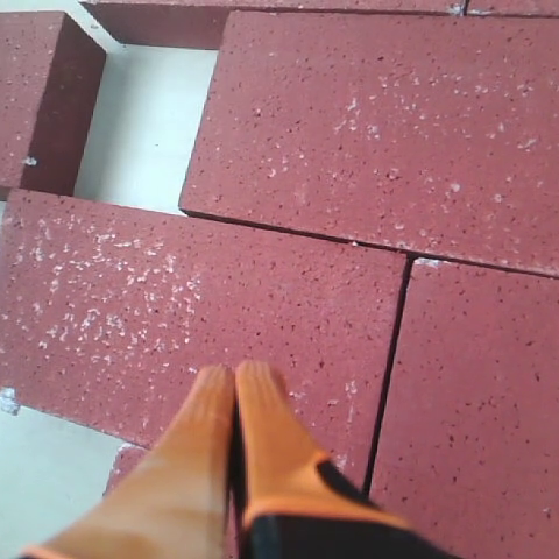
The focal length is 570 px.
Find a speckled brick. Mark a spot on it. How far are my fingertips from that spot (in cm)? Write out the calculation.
Where the fingertips would meet: pixel (238, 406), depth ≈ 12.0 cm
Speckled brick: pixel (162, 303), depth ≈ 30.4 cm
Ahead = object depth - fingertip depth = 30.4 - 12.0 = 18.4 cm
Right of the fingertips ≈ -4.1 cm
Down from the fingertips ≈ -0.6 cm
Straight-line distance = sqrt(ahead^2 + right^2 + down^2) = sqrt(18.4^2 + (-4.1)^2 + (-0.6)^2) = 18.9 cm
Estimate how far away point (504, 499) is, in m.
0.231
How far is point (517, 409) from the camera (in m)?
0.236
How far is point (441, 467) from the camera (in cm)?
24.1
